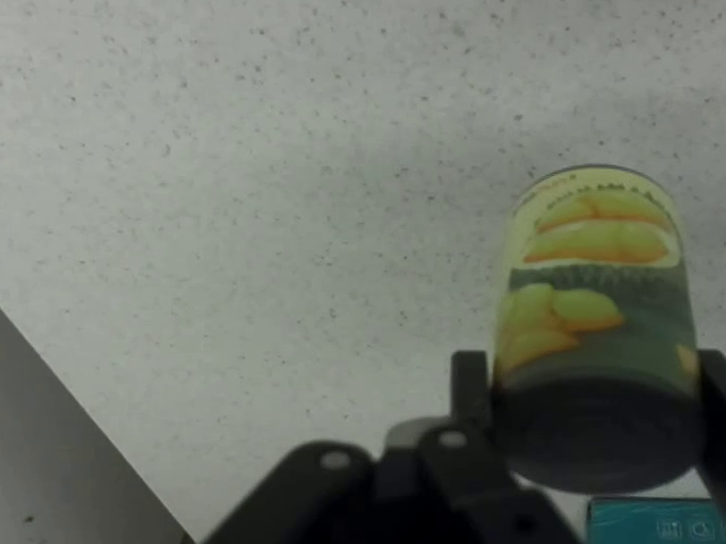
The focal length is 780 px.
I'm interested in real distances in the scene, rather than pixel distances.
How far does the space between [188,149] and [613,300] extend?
0.212m

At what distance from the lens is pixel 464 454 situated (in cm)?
11.9

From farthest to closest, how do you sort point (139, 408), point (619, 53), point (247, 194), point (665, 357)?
1. point (139, 408)
2. point (247, 194)
3. point (619, 53)
4. point (665, 357)

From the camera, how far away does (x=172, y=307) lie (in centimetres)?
39.0

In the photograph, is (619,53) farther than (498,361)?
Yes

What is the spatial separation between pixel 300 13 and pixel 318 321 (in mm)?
152

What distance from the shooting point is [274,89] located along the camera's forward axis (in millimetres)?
291

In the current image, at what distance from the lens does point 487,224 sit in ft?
1.025

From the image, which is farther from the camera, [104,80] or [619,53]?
[104,80]

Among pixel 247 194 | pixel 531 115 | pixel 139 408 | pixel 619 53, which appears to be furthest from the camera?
pixel 139 408

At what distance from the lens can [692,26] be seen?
0.791 feet

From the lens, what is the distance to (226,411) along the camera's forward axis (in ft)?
1.453

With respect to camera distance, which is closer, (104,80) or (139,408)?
(104,80)

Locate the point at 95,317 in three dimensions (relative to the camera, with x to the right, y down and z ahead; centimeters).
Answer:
(-13.4, 2.3, 40.8)

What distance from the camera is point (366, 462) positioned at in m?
0.118

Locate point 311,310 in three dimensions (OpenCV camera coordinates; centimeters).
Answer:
(-2.4, 1.8, 37.0)

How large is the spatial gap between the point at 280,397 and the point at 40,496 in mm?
211

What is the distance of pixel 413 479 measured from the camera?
0.397 ft

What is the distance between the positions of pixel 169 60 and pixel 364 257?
10.9cm

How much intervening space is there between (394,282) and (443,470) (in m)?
0.232

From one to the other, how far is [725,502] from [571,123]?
6.56 inches

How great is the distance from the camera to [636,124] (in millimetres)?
268

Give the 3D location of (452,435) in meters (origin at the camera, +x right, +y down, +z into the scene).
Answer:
(0.014, 0.026, 0.124)
